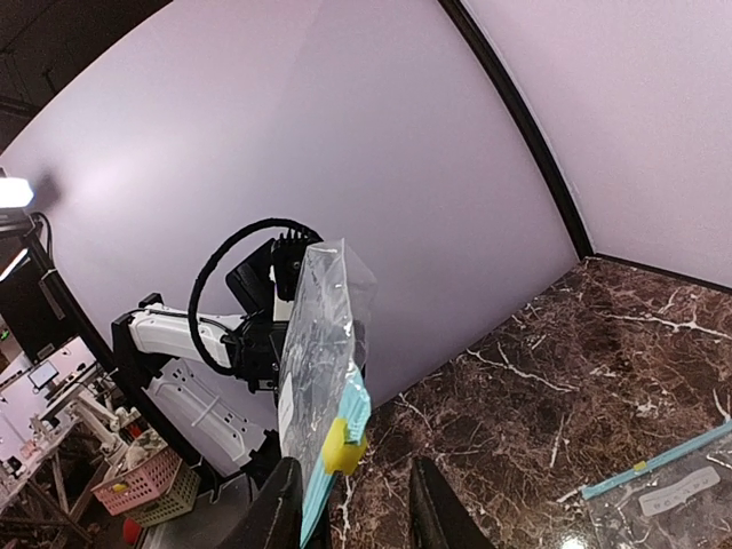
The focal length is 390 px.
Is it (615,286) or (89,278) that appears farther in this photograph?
(89,278)

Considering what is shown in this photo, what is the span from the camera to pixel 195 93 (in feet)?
2.141

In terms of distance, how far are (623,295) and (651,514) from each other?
42.4 cm

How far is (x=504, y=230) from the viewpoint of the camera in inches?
30.86

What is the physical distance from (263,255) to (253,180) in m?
0.376

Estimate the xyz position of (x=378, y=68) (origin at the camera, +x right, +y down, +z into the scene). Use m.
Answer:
(0.044, -0.404, 0.691)

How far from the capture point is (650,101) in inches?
16.39

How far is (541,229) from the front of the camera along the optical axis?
795 millimetres

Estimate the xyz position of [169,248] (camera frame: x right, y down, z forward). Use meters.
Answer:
(-0.359, -0.052, 0.699)

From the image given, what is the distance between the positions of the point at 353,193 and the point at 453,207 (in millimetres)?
202

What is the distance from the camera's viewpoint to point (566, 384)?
1.672 ft

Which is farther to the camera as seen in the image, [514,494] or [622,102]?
[622,102]

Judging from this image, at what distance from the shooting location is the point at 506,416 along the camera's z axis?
53.4 centimetres

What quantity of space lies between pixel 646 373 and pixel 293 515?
0.541 meters

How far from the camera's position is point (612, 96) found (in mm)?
483

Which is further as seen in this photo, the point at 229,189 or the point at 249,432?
the point at 229,189

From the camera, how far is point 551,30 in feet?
1.672
